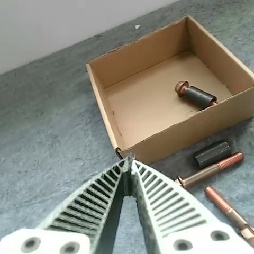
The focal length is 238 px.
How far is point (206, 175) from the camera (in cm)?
23.1
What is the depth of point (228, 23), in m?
0.36
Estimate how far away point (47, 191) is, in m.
0.28
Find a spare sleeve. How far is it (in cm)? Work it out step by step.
Location: (213, 152)
Endpoints: (197, 161), (229, 145)
Apparent size = sqrt((229 - 197)**2 + (161 - 145)**2) = 36 px
Physical size ~ 3.4 cm
Distance = focal length * physical size / apparent size = 238 * 3.4 / 36 = 22.5 cm
